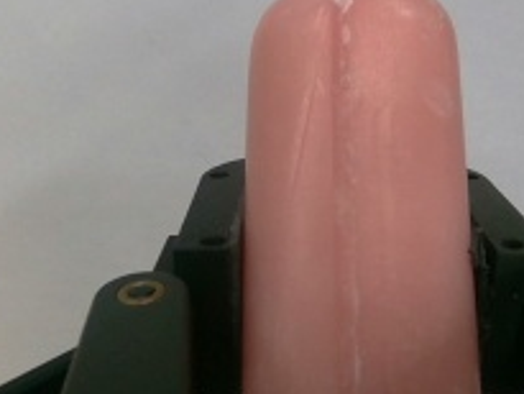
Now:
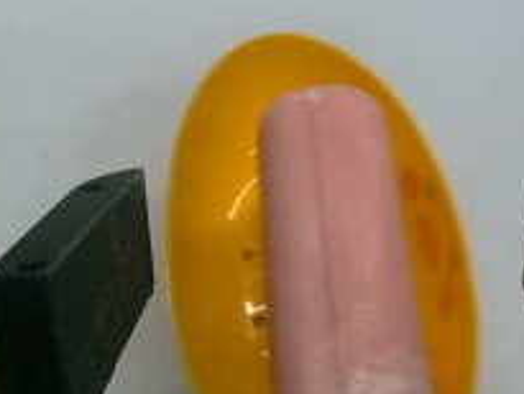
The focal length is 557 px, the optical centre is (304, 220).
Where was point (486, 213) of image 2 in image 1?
out of view
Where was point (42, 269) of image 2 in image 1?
on the gripper
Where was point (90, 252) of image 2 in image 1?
on the gripper
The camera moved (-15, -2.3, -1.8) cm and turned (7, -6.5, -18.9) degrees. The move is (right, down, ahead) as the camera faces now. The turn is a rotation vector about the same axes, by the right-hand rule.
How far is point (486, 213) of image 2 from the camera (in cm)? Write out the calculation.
Match in image 1: out of view, so can't triangulate
Estimated depth ≈ 20.2 cm
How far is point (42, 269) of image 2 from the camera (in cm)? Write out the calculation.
Match in image 1: it moves with the camera, so can't triangulate
Estimated depth ≈ 7.3 cm
